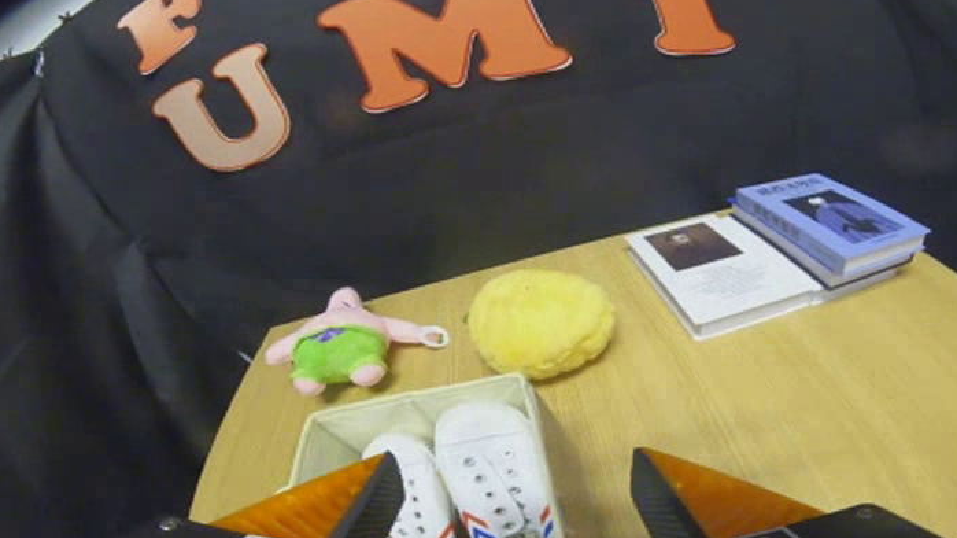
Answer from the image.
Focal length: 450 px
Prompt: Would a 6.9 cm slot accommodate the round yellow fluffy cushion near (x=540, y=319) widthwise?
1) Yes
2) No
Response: 2

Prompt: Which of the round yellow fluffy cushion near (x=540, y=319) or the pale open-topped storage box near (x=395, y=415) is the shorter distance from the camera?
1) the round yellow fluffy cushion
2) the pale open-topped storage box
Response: 2

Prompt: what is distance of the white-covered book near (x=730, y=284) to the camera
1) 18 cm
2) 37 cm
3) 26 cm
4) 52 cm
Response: 4

